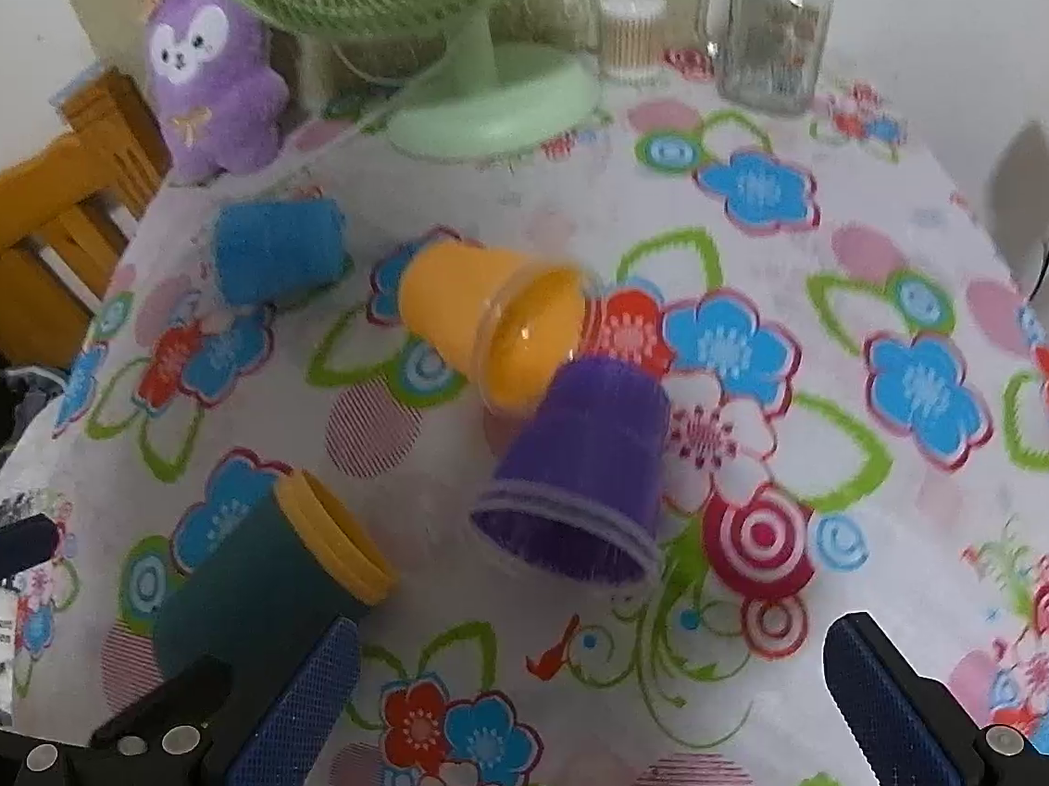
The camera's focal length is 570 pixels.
Prompt: Drag the purple plush toy at 212,74 horizontally toward the nearest side edge of the frame. Which of its sides is at the front, right or left?
Response: Left

Prompt: If the photo were rotated 180 degrees, would the purple cup at 578,472 be to the left or right of the purple plush toy at 212,74?
Response: Left

Prompt: If the items were numbered upward starting from the bottom of the picture, which of the blue cup at 277,250 or the purple cup at 578,472 gets the smaller number?
Response: The purple cup

Prompt: If they were exactly equal in size, which would fill more of the frame: the blue cup at 277,250 or the purple cup at 578,472?
Response: The purple cup

Prompt: If a loop walks image rows from top to bottom, which of the purple plush toy at 212,74 or the blue cup at 277,250 does it hit first?
Response: The purple plush toy

